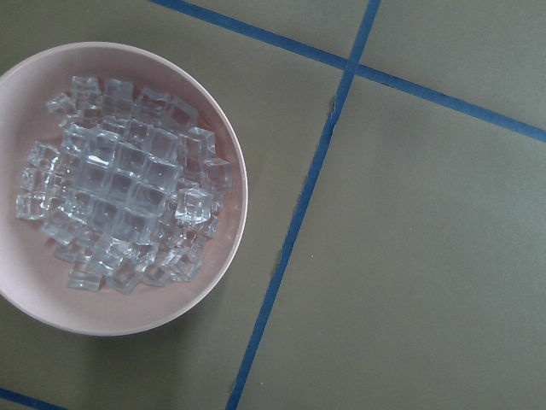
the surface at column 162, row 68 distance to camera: 27.3 centimeters
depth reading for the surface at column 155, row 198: 31.4 centimeters
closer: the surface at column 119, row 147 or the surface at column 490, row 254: The surface at column 119, row 147
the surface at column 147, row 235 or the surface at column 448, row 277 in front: The surface at column 147, row 235
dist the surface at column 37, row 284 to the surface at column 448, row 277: 35.7 centimeters
